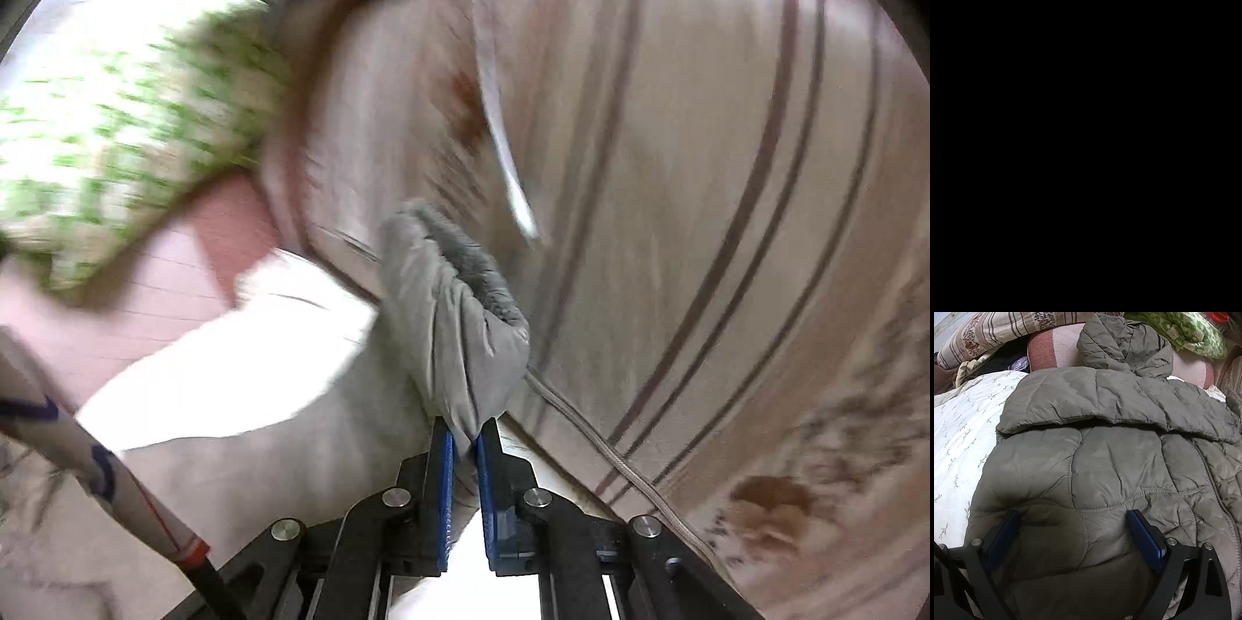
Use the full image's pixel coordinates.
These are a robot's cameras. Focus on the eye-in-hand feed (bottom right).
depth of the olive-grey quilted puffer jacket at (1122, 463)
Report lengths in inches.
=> Around 4.9in.
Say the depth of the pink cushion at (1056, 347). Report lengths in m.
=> The camera is 0.349m from the pink cushion at (1056, 347).
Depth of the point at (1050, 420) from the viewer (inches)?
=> The point at (1050, 420) sits about 5.4in away.
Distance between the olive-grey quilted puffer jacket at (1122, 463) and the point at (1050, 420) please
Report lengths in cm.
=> About 8.1cm apart.
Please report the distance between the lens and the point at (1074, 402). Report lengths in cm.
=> I'd say 13.6cm.
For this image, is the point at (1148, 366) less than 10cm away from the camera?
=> no
